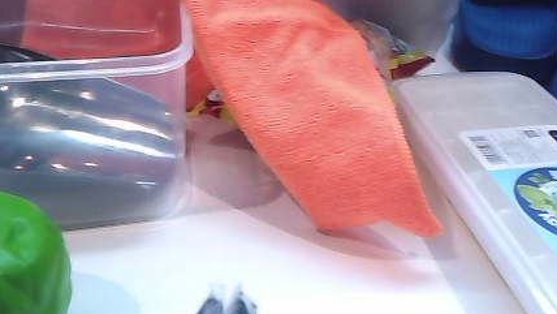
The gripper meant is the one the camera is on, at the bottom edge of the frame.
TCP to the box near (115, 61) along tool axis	18.0 cm
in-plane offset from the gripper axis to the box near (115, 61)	left: 7.2 cm, then down: 5.8 cm
